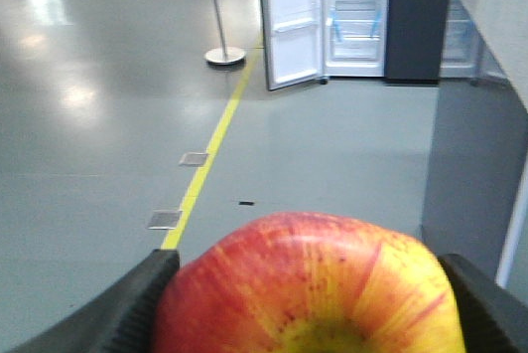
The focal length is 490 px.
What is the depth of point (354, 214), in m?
2.01
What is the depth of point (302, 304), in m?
0.10
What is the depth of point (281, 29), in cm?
269.8
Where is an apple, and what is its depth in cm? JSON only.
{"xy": [313, 314], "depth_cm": 9.7}
